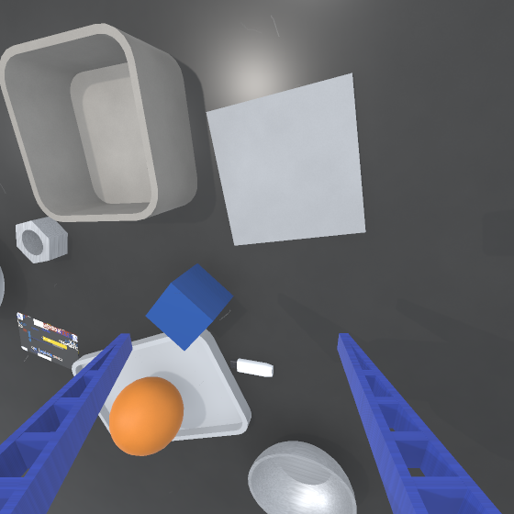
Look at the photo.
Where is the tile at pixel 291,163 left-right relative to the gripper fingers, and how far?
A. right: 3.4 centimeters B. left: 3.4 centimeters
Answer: A. right: 3.4 centimeters
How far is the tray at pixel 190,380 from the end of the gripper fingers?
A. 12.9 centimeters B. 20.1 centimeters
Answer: B. 20.1 centimeters
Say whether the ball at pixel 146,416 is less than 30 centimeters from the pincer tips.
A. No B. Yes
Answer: B. Yes
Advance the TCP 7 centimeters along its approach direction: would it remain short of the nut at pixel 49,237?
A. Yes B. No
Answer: A. Yes
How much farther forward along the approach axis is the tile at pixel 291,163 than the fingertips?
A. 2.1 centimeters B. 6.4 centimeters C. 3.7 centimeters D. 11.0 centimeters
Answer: D. 11.0 centimeters
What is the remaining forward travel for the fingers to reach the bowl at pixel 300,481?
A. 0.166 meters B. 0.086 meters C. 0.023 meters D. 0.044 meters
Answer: B. 0.086 meters
